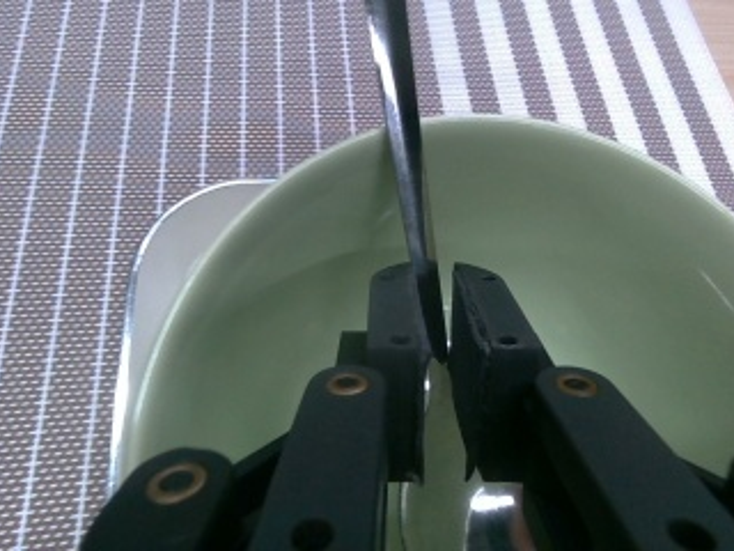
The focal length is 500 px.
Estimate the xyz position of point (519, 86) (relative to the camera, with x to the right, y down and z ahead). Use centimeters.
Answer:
(6.0, -7.5, 19.4)

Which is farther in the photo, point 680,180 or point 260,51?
point 260,51

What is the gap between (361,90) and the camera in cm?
18.5

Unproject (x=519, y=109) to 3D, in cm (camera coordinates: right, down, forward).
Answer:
(5.9, -6.4, 18.9)

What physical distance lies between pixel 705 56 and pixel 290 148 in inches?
7.38

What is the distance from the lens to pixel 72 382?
0.137 m

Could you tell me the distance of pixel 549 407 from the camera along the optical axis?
65 millimetres

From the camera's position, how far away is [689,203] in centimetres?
9.7

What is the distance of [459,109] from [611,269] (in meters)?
0.098

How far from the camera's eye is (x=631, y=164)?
9.8 centimetres

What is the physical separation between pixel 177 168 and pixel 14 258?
54mm

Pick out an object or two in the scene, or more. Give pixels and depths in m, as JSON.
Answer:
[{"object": "white square dish", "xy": [159, 246], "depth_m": 0.138}, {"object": "spoon", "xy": [402, 148], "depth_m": 0.082}, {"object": "green bowl", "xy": [634, 265], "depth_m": 0.108}]

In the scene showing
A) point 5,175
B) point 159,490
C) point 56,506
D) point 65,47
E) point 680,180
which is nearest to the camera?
point 159,490

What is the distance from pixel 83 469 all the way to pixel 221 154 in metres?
0.101

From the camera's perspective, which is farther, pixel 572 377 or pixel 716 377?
pixel 716 377

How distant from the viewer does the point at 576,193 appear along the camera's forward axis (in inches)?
4.13

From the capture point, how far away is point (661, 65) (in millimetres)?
207

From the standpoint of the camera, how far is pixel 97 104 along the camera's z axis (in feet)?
0.563
